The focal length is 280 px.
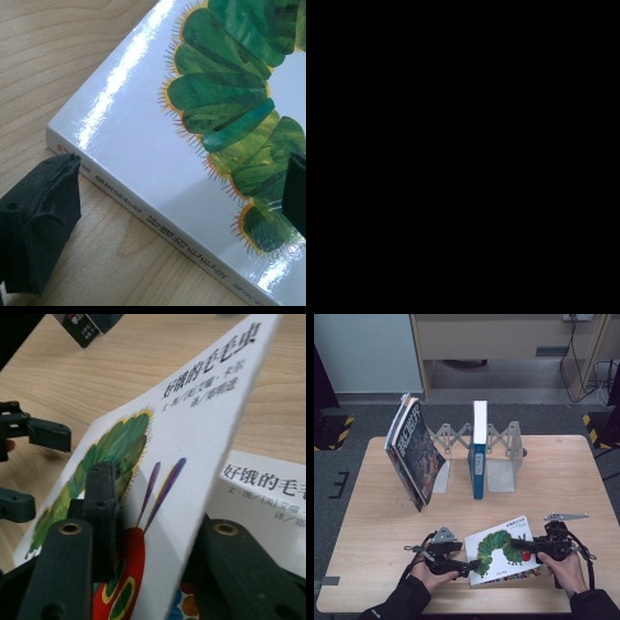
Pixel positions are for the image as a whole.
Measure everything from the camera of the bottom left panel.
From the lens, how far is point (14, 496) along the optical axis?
0.17 m

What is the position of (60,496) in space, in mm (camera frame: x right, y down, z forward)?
(-73, 24, 210)

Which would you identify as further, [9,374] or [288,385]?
[9,374]

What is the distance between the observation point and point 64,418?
28.5cm

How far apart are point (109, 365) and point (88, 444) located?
0.367 feet

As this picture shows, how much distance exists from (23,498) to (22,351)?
0.40m

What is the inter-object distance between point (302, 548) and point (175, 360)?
0.17 meters

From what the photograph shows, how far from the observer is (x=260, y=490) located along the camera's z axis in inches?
6.20

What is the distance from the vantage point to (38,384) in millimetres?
359

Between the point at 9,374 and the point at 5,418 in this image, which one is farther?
the point at 9,374

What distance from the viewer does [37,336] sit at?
0.46 meters

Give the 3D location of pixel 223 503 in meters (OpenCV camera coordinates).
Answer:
(0.038, 0.020, 0.163)

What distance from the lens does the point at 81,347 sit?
347mm

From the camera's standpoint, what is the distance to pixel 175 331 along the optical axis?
0.859 feet

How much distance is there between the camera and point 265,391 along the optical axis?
0.607ft

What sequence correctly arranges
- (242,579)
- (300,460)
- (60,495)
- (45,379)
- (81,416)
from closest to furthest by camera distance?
(242,579), (300,460), (60,495), (81,416), (45,379)

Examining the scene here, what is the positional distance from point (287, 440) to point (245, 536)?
0.11m
